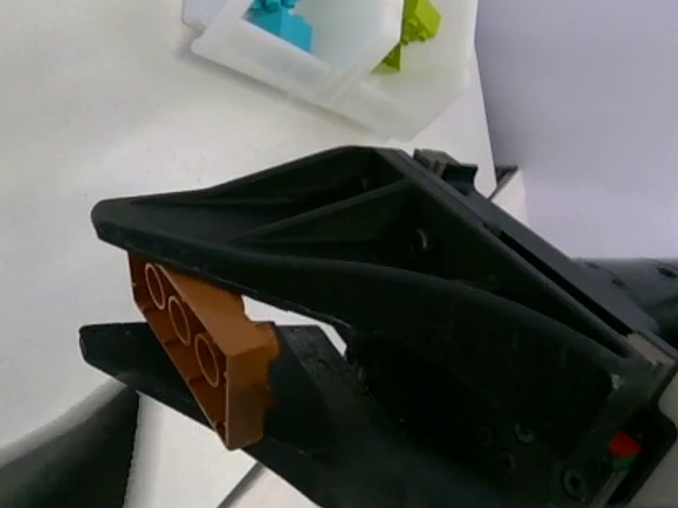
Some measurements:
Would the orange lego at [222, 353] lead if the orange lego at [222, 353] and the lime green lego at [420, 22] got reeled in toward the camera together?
yes

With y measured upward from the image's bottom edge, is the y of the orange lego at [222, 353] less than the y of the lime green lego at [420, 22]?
yes

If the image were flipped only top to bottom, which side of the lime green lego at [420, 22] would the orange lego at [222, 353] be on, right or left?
left

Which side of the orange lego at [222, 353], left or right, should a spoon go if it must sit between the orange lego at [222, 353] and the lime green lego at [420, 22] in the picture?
right

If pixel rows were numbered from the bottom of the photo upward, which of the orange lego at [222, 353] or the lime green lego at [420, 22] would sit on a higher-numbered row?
the lime green lego

